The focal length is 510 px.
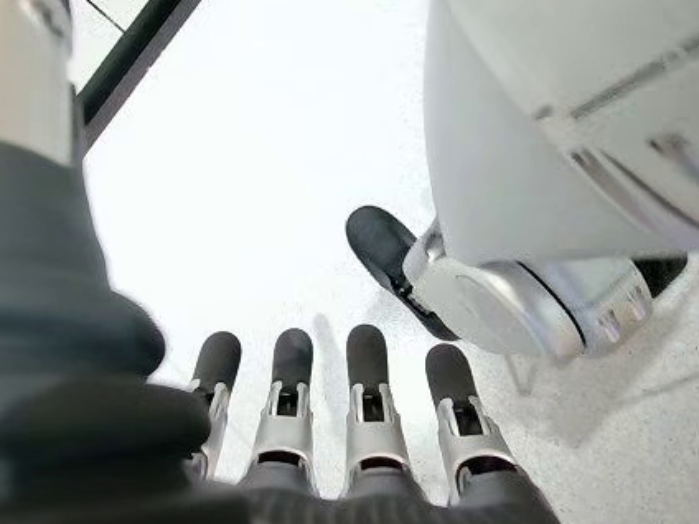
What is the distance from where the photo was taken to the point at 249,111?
65.2 centimetres

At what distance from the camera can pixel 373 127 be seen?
0.630 metres

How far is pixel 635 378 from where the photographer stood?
56.6 cm

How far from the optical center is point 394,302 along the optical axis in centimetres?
61.2

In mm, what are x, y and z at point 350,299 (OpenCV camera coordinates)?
(1, 45, 621)

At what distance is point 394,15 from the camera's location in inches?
25.30

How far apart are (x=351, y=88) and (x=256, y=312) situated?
11.92 inches

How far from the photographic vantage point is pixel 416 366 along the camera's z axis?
60.4 cm

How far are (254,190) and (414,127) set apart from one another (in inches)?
8.30

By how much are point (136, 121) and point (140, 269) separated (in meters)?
0.199

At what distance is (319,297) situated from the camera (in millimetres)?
624

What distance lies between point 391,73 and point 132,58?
0.319 m

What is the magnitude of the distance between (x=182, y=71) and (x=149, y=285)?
28.6 centimetres

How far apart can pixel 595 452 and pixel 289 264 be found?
380mm

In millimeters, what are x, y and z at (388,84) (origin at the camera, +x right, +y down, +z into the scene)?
(47, -218, 634)

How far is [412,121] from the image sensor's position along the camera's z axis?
628 millimetres

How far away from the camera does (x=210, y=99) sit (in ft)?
2.162

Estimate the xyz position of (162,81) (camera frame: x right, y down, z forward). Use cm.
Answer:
(-24.9, -24.0, 66.8)
